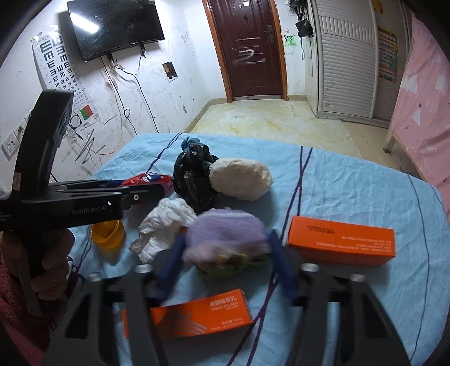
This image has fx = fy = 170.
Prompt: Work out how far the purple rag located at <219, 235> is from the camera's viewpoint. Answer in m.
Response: 0.105

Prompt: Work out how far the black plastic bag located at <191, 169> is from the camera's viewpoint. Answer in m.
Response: 0.155

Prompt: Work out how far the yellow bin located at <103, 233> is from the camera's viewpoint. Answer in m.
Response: 0.157

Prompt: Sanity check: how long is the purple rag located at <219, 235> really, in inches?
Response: 2.1

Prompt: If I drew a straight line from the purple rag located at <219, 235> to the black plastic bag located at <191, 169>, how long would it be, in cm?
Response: 7.5

